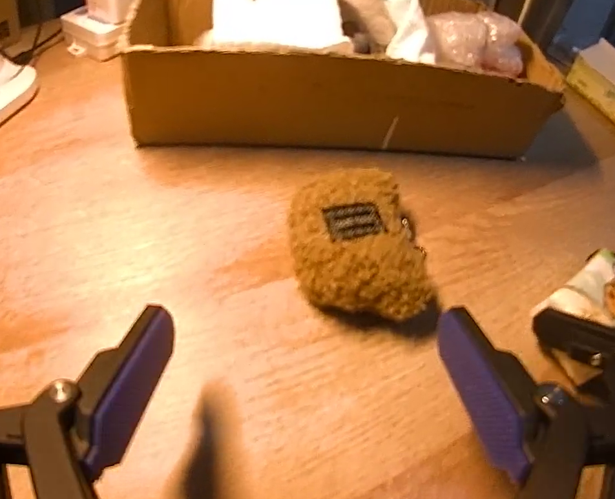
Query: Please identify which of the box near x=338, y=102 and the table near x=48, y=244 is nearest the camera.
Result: the table
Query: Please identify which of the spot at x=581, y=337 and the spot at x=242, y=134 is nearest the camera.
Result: the spot at x=581, y=337
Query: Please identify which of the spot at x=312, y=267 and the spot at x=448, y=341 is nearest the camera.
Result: the spot at x=448, y=341
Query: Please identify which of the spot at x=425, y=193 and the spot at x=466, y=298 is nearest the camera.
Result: the spot at x=466, y=298
